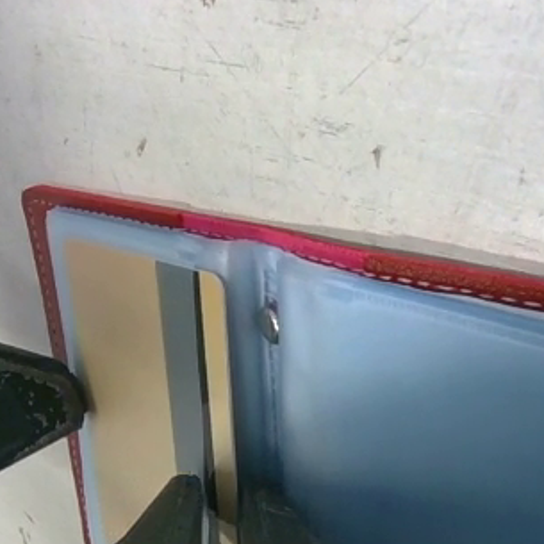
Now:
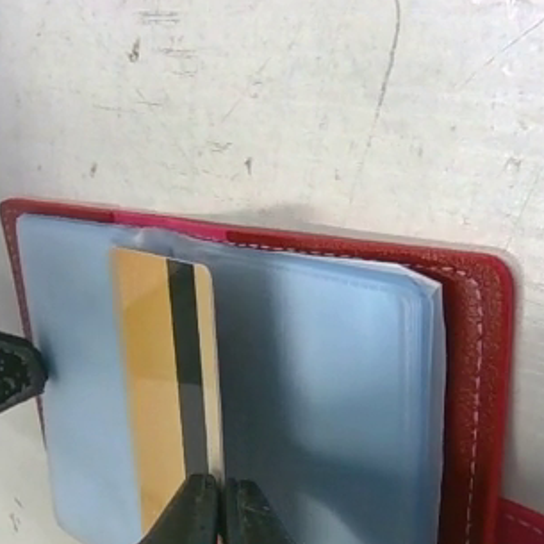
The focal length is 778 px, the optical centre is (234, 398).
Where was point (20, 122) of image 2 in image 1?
[41, 81]
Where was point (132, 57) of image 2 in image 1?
[207, 0]
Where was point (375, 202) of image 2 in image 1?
out of view
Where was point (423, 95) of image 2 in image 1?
out of view
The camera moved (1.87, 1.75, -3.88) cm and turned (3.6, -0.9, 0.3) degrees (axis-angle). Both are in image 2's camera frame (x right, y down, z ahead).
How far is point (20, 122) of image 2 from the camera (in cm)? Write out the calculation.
Match in image 1: (41, 81)
Lens distortion: small
Corrected for the turn = (41, 81) rotated by (-3.6, 0.9, -0.3) degrees = (57, 139)
Shift in x = 57 - 20 = 37 px
Pixels from centre = 57 - 234 = -177 px
Depth = (focal length * move right - pixels from centre * move ahead) / shift = (778 * 1.87 - (-177) * (-3.88)) / 37 = (1454.86 - 686.76) / 37 = 768.1 / 37 = 20.8 cm
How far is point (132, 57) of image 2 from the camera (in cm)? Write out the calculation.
Match in image 1: (207, 0)
Lens distortion: small
Corrected for the turn = (207, 0) rotated by (-3.6, 0.9, -0.3) degrees = (218, 60)
Shift in x = 218 - 132 = 86 px
Pixels from centre = 218 - 234 = -16 px
Depth = (focal length * move right - pixels from centre * move ahead) / shift = (778 * 1.87 - (-16) * (-3.88)) / 86 = (1454.86 - 62.08) / 86 = 1392.78 / 86 = 16.2 cm
